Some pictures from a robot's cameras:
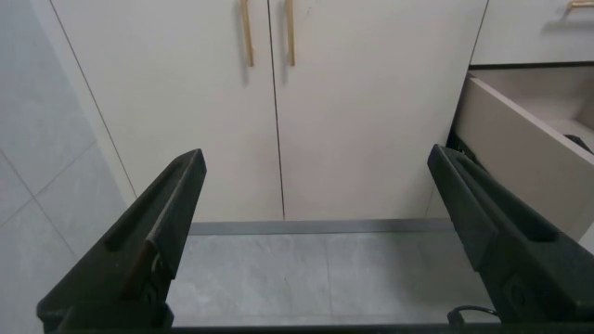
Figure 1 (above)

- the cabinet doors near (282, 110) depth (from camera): 695 mm
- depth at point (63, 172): 615 mm
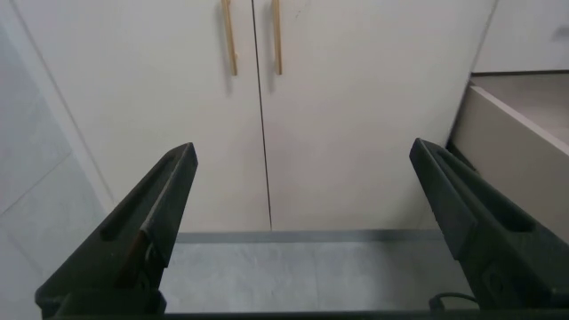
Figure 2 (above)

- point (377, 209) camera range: 795 mm
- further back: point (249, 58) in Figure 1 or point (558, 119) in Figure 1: point (558, 119) in Figure 1
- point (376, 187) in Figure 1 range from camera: 843 mm
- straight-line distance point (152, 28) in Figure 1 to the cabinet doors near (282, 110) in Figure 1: 305 mm
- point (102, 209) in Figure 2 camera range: 748 mm
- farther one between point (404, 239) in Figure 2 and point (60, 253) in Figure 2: point (404, 239) in Figure 2
